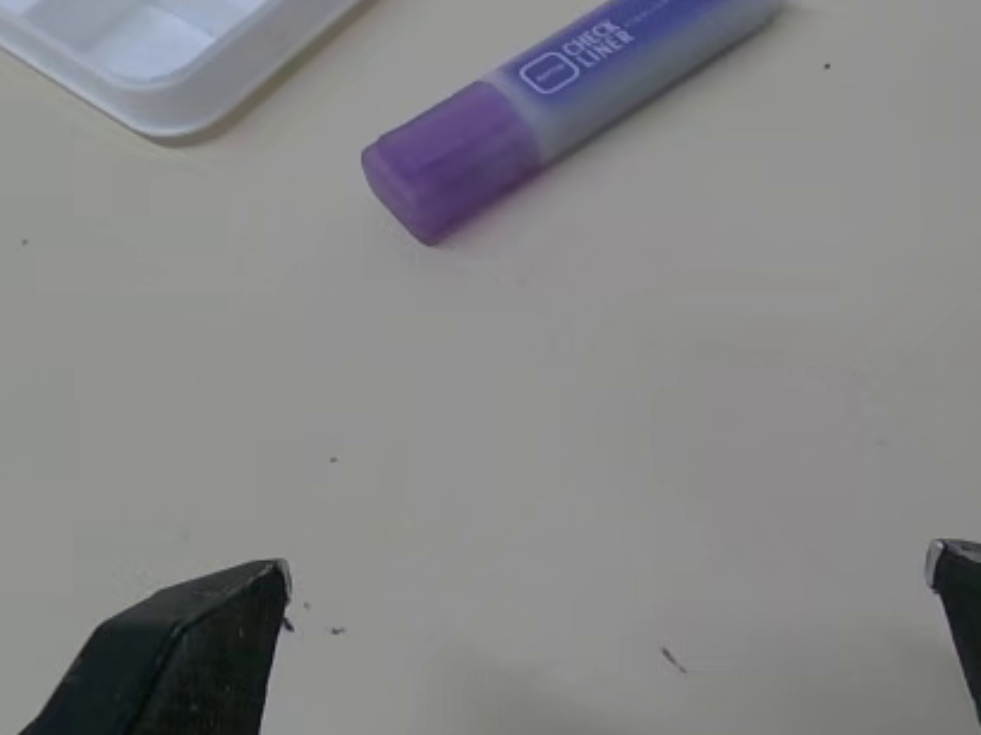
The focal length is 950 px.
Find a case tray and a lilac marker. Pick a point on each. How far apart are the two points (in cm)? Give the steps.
Case tray: at (128, 3), depth ≈ 26.6 cm
Lilac marker: at (568, 92), depth ≈ 21.3 cm
Difference across the image ≈ 13.2 cm
Depth difference = 26.6 − 21.3 = 5.3 cm
Total distance = √(difference across the image² + depth difference²) = √(13.2² + 5.3²) = 14.2 cm
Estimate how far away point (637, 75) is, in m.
0.218
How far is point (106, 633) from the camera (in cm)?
7.5
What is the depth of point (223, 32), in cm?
24.0
